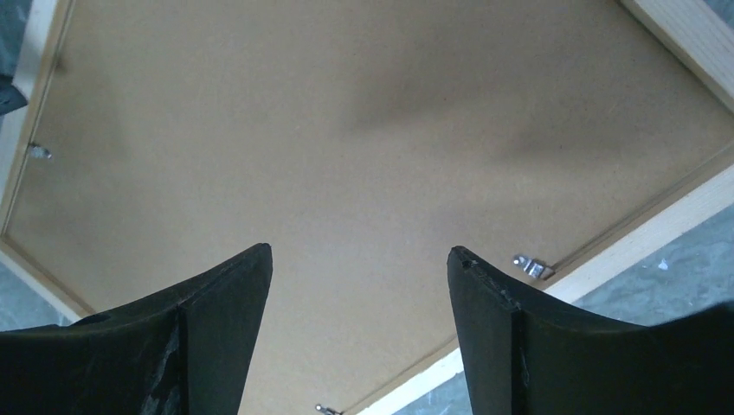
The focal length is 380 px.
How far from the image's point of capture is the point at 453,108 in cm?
19.6

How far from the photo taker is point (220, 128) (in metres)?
0.24

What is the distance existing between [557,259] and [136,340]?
8.03 inches

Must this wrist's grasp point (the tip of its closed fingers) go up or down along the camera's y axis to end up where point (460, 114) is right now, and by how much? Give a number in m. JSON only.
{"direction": "up", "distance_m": 0.066}

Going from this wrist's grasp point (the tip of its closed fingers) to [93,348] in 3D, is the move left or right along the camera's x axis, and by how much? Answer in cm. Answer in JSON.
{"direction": "left", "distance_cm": 3.6}

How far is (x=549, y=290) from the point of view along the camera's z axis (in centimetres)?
21.5

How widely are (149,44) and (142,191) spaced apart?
10.5 centimetres

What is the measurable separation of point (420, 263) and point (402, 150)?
0.234 feet

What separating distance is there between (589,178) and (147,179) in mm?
285

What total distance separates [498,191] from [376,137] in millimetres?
74

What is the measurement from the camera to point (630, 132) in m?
0.18

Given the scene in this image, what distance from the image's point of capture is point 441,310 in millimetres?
240

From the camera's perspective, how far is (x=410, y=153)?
21.0cm

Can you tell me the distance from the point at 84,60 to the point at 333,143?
0.18 meters

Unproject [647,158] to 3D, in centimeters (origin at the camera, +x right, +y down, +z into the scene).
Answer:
(13.2, -2.3, 18.0)

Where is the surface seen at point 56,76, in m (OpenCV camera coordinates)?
(-0.221, -0.090, 0.259)

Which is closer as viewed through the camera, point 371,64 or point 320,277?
point 371,64

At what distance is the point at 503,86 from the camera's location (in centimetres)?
18.6

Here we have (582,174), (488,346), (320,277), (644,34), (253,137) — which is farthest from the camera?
(320,277)

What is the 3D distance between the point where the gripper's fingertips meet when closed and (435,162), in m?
0.08

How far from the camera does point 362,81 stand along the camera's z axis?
0.663ft

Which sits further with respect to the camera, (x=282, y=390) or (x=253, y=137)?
(x=282, y=390)

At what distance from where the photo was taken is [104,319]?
0.07 metres

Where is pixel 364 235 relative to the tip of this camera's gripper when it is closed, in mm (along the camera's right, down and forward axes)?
(0, 0, 87)

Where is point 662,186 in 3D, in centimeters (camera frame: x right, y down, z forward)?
(14.2, -1.0, 18.2)

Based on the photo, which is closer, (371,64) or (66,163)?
(371,64)

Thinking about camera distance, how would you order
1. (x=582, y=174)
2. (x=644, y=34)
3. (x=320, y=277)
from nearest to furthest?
(x=644, y=34) < (x=582, y=174) < (x=320, y=277)
